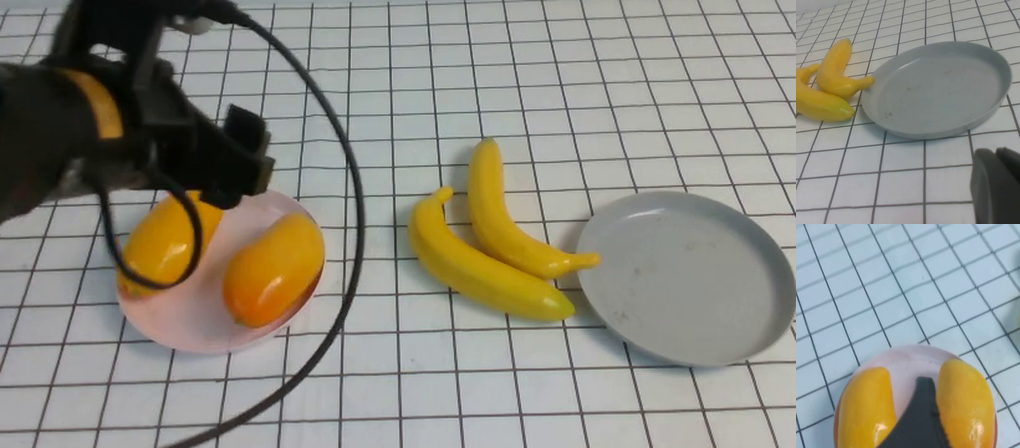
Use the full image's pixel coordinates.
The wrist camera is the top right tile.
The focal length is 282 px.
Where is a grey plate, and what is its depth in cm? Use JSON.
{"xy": [939, 91], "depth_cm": 37.3}
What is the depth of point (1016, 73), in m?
0.362
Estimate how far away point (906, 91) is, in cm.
39.5
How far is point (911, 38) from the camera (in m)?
0.512
